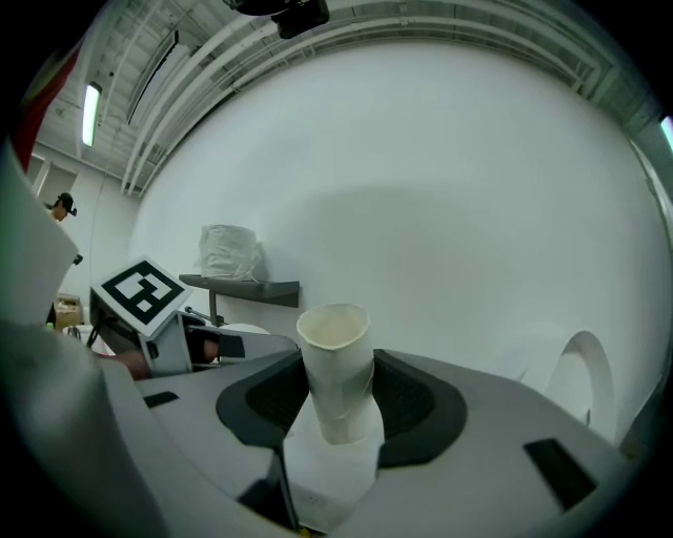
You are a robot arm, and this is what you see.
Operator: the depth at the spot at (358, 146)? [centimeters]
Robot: 30.4
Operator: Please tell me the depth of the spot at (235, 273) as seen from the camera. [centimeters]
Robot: 25.6
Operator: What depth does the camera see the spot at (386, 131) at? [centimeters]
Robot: 29.2
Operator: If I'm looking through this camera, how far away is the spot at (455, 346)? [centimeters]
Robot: 20.0
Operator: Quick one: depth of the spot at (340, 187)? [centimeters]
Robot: 29.6
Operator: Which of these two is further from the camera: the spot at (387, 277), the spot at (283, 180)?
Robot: spot at (283, 180)
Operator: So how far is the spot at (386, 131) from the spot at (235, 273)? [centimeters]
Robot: 44.5
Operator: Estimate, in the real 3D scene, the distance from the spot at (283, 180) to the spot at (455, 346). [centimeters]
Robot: 49.0
